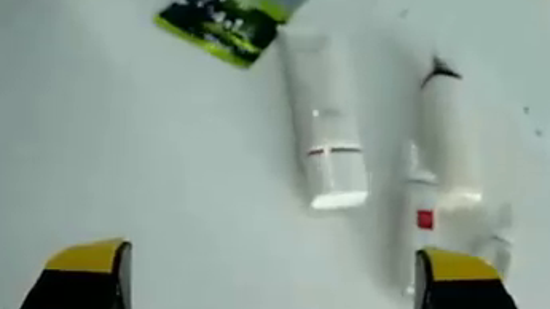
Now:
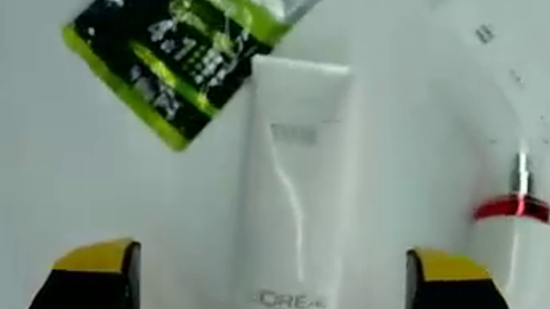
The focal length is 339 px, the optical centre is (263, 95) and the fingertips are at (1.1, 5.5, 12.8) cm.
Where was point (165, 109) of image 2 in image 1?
[232, 51]
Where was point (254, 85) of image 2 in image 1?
[281, 38]
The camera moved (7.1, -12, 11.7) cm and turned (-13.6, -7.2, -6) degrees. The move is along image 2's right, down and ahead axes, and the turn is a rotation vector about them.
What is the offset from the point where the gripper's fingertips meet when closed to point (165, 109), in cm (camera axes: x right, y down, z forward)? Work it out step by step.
In image 1: (232, 51)
Lens distortion: small
Corrected for the turn = (232, 51) rotated by (13.6, 7.2, 6) degrees = (284, -36)
Parallax in y = -36 − 109 = -145 px
Pixels from centre = -36 − 95 = -131 px
Depth = (focal length × move down − pixels from centre × move ahead) / parallax = (339 × (-12) − (-131) × 11.7) / (-145) = (-4068 − (-1532.7)) / (-145) = -2535.3 / (-145) = 17.5 cm
Right of the camera = (x − centre x) × depth / focal length = (165 − 263) × 17.5 / 339 = -5.1 cm
Down from the camera = (y − centre y) × depth / focal length = (109 − 95) × 17.5 / 339 = 0.7 cm
From the fingertips = (right, down, depth) − fingertips = (-5.1, 0.7, 17.5) − (1.1, 5.5, 12.8) = (-6.2, -4.8, 4.7) cm
Is that point where the fingertips would close? no
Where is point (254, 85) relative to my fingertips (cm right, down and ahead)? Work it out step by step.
In image 1: (281, 38)
Lens distortion: small
Corrected for the turn = (281, 38) rotated by (13.6, 7.2, 6) degrees = (338, -47)
Parallax in y = -47 − 85 = -132 px
Pixels from centre = -47 − 95 = -142 px
Depth = (focal length × move down − pixels from centre × move ahead) / parallax = (339 × (-12) − (-142) × 11.7) / (-132) = (-4068 − (-1661.4)) / (-132) = -2406.6 / (-132) = 18.2 cm
Right of the camera = (x − centre x) × depth / focal length = (254 − 263) × 18.2 / 339 = -0.5 cm
Down from the camera = (y − centre y) × depth / focal length = (85 − 95) × 18.2 / 339 = -0.5 cm
From the fingertips = (right, down, depth) − fingertips = (-0.5, -0.5, 18.2) − (1.1, 5.5, 12.8) = (-1.6, -6.0, 5.4) cm
Is that point where the fingertips would close? no
